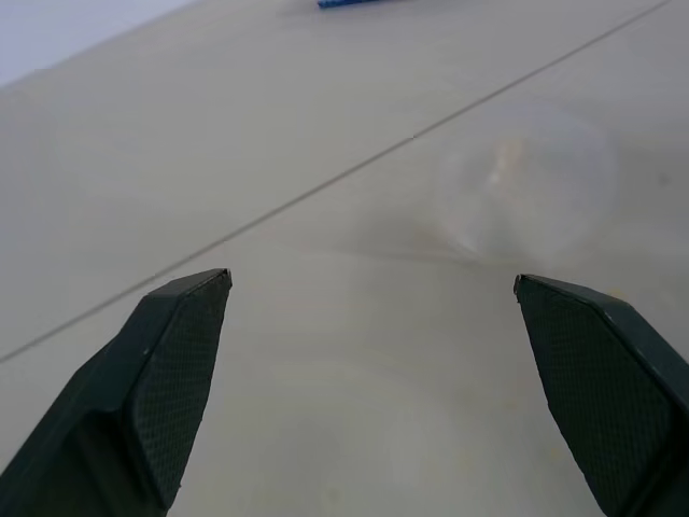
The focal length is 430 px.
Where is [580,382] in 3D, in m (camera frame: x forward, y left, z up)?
(0.076, -0.042, -0.022)

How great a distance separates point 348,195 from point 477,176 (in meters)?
0.062

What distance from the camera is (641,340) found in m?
0.065

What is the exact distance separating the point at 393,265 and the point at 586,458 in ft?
0.353

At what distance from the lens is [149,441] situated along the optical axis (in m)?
0.061

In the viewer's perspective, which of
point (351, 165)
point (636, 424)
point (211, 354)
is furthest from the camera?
point (351, 165)

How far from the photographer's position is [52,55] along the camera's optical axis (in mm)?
464

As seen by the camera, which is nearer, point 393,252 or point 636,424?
point 636,424

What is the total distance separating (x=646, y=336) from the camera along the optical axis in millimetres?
66

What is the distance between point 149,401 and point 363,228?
142 mm

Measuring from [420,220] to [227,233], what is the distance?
0.322 feet

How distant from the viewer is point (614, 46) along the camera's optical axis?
0.235m

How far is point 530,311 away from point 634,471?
0.128ft

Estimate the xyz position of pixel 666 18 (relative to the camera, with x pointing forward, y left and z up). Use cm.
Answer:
(23.9, -18.3, 13.7)

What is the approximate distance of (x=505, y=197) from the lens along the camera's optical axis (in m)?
0.183

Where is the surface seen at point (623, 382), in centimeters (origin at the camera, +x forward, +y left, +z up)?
(6.4, -4.3, -1.9)

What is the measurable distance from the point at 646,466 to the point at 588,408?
0.013 meters

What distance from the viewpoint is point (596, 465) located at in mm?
71

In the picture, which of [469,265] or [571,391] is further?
[469,265]

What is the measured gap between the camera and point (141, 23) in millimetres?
486

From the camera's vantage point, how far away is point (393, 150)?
0.225 meters

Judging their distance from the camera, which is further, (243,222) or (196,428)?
(243,222)

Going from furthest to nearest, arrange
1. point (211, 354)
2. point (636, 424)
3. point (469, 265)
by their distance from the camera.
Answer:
1. point (469, 265)
2. point (211, 354)
3. point (636, 424)
